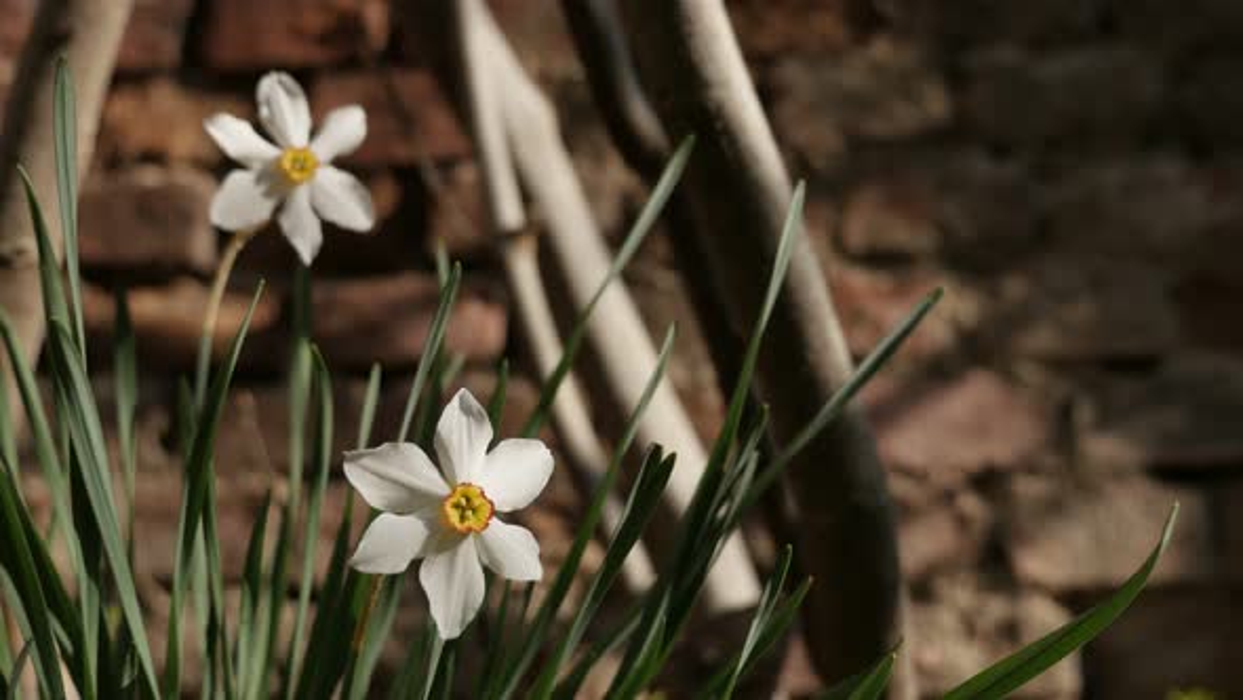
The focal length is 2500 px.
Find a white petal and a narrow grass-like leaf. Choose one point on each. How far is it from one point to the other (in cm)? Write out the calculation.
White petal: pixel (395, 477), depth ≈ 58.2 cm
Narrow grass-like leaf: pixel (312, 504), depth ≈ 68.5 cm
Difference across the image ≈ 3.4 cm
Depth difference = 68.5 − 58.2 = 10.3 cm
Straight-line distance = √(difference across the image² + depth difference²) = √(3.4² + 10.3²) = 10.8 cm
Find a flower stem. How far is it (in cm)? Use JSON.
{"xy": [213, 308], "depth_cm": 69.2}
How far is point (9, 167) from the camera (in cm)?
70.0
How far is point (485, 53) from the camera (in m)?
0.889
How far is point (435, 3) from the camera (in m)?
0.885
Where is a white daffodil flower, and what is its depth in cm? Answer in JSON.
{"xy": [451, 511], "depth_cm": 58.6}
